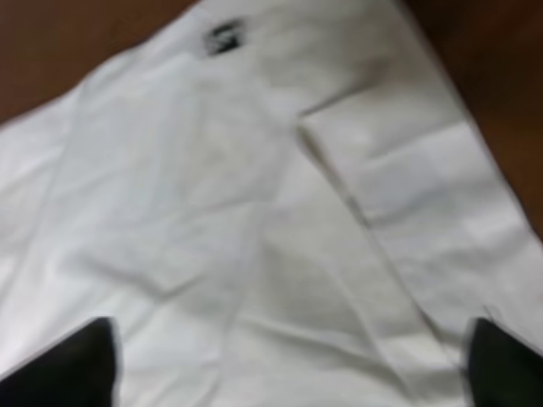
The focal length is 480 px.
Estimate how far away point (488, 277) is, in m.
0.214
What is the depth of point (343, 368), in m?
0.231
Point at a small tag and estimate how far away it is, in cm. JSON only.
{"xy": [224, 38], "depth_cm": 25.5}
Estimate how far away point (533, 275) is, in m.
0.209
